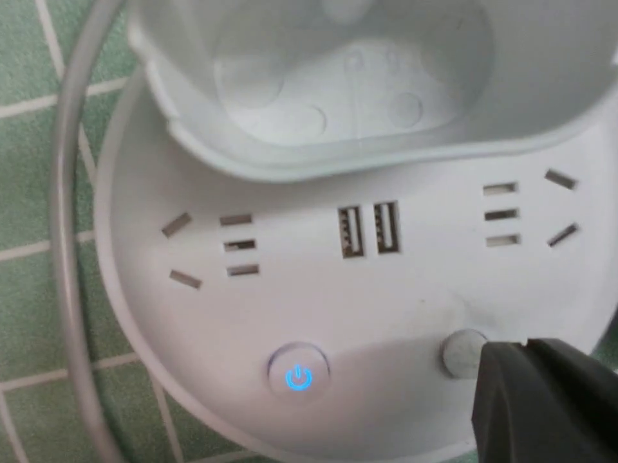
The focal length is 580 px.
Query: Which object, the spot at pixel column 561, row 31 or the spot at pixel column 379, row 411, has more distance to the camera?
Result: Probably the spot at pixel column 379, row 411.
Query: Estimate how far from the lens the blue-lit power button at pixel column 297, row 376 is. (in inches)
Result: Around 5.7 in.
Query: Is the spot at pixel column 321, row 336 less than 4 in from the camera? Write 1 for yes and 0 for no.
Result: 0
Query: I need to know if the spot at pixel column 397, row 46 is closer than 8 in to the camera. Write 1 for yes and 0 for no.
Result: 1
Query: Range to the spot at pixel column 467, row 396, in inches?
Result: The spot at pixel column 467, row 396 sits about 6.0 in away.
